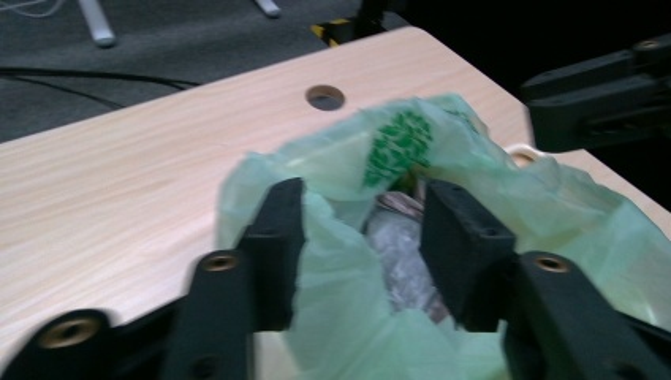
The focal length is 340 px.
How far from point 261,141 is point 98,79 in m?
1.246

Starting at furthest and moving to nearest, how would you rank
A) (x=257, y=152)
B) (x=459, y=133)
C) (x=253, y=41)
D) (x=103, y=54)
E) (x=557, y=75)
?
(x=253, y=41), (x=103, y=54), (x=257, y=152), (x=459, y=133), (x=557, y=75)

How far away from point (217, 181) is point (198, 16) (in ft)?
5.162

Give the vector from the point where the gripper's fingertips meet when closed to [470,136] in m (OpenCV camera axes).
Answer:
(0.072, -0.038, 0.093)

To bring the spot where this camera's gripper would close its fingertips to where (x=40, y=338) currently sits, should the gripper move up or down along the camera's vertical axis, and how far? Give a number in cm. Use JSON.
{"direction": "down", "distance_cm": 1.6}

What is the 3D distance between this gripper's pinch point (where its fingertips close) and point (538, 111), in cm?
8.1

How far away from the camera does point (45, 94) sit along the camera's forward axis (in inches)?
46.46

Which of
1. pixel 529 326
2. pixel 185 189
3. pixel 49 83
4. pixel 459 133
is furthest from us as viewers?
pixel 49 83

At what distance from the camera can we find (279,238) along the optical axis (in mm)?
74

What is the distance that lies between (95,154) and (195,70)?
117.2 cm

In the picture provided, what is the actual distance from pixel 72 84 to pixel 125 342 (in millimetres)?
1532

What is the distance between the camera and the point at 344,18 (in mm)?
1763

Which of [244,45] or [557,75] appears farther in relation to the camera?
[244,45]

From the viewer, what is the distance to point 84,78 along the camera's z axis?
1.254 meters

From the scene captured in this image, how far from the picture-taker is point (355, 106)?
0.425 m

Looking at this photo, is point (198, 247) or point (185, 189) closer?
point (198, 247)

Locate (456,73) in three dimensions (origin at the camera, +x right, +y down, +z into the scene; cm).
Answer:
(18.0, -17.0, 50.2)

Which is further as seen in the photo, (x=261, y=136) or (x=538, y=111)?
(x=261, y=136)

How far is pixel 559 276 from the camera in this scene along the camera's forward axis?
0.206 feet

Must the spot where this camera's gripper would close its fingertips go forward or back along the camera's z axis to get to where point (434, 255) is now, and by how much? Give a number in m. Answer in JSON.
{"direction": "back", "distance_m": 0.018}

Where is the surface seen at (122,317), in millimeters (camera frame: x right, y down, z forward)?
(-155, 94, 249)

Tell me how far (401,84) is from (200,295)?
0.452 m

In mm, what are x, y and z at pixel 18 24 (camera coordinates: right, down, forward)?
(-1256, -655, 1360)

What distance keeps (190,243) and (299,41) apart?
4.894 ft

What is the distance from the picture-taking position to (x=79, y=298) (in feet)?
0.828

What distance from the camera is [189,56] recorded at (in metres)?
1.409

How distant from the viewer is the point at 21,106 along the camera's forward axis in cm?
113.0
